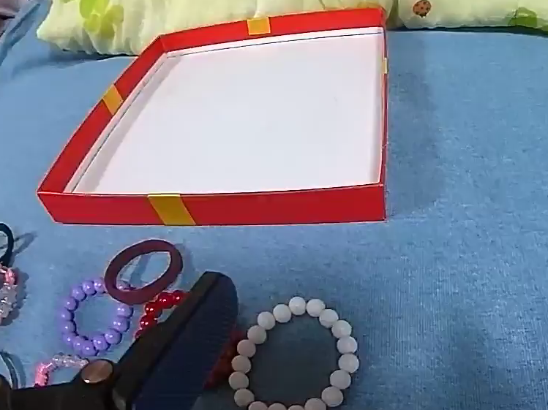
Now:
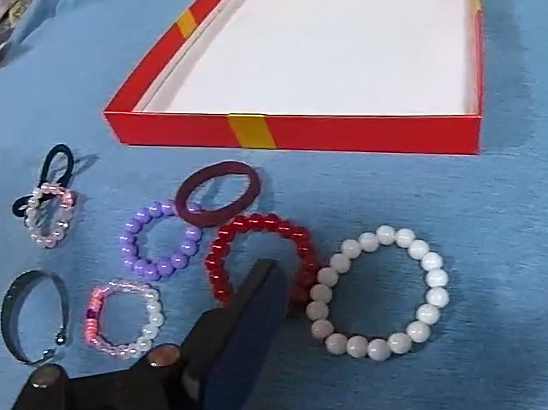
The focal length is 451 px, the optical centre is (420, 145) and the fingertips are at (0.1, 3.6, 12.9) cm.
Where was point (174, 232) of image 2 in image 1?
[107, 309]
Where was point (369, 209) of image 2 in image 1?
[283, 280]
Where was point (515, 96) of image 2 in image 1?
[425, 157]
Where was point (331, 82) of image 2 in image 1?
[246, 156]
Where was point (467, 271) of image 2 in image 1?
[378, 335]
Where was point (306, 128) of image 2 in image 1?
[221, 205]
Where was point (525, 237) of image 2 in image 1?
[435, 299]
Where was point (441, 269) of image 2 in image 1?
[351, 336]
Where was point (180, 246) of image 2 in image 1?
[112, 323]
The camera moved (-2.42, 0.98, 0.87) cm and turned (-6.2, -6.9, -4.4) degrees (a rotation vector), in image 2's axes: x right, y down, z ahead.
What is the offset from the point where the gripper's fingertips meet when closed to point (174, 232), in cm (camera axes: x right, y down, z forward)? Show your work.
Same point in image 1: (107, 309)
Lens distortion: too large to triangulate
Depth by eye ≈ 23.1 cm
Right of the camera ≈ -14.3 cm
Down from the camera ≈ 5.1 cm
Offset = (right, down, depth) - fingertips = (-14.3, 5.1, 23.1) - (0.1, 3.6, 12.9) = (-14.4, 1.5, 10.2) cm
Between the fingers? no
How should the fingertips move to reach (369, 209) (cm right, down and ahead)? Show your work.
Same point in image 1: (283, 280)
Lens distortion: too large to triangulate
Depth by eye ≈ 24.0 cm
Right of the camera = (x - centre x) × depth / focal length = (369 - 420) × 24.0 / 451 = -2.7 cm
Down from the camera = (y - centre y) × depth / focal length = (209 - 145) × 24.0 / 451 = 3.4 cm
Offset = (right, down, depth) - fingertips = (-2.7, 3.4, 24.0) - (0.1, 3.6, 12.9) = (-2.8, -0.2, 11.1) cm
Between the fingers? no
